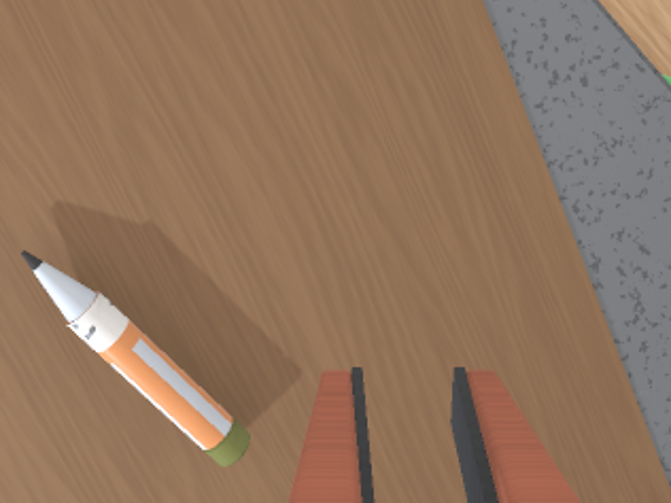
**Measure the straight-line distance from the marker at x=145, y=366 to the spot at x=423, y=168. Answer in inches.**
3.9 inches

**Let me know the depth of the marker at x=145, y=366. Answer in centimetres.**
29.5 centimetres

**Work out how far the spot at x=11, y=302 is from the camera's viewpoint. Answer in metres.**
0.294 metres

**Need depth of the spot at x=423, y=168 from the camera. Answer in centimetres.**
30.4 centimetres

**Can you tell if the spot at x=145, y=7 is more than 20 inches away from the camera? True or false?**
false

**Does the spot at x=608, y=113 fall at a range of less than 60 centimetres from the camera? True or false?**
true

